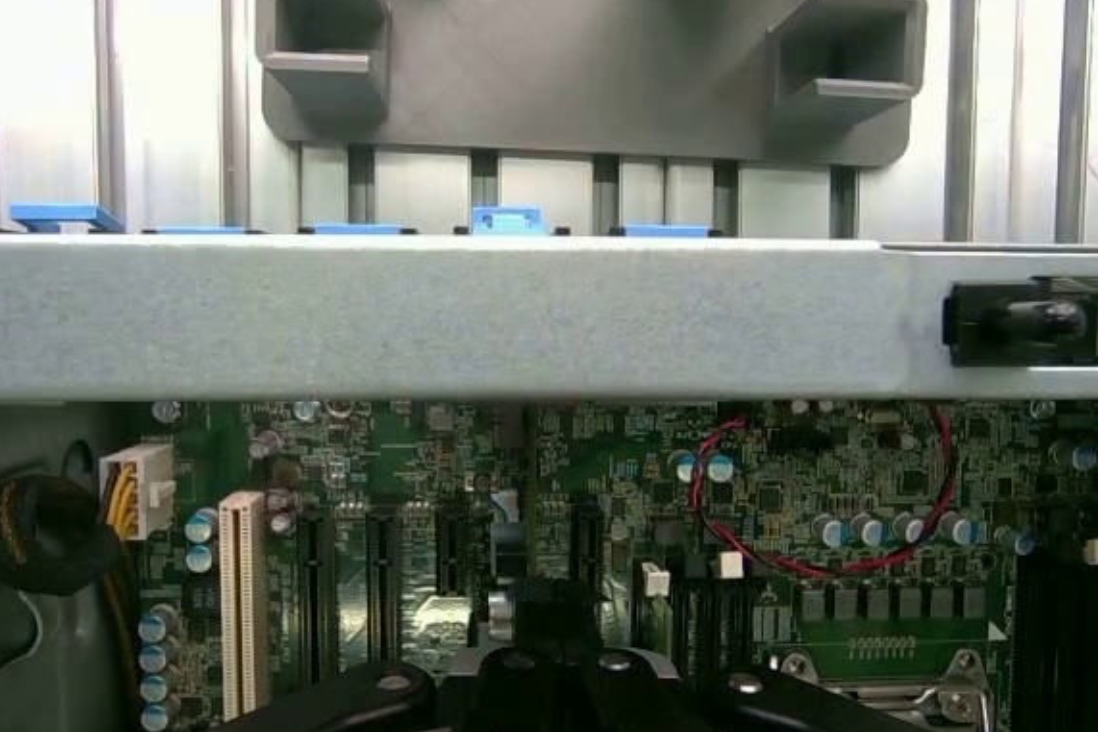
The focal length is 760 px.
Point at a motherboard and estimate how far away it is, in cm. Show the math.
Pixel: (400, 510)
Endpoints: (142, 571), (1019, 578)
Span in the image = √((1019 − 142)² + (578 − 571)²) = 877 px
True span ≈ 27.4 cm
Depth = focal length × true span / span in the image = 760 × 27.4 / 877 = 23.7 cm
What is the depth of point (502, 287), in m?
0.078
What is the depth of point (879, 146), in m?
0.248
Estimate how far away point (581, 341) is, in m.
0.078
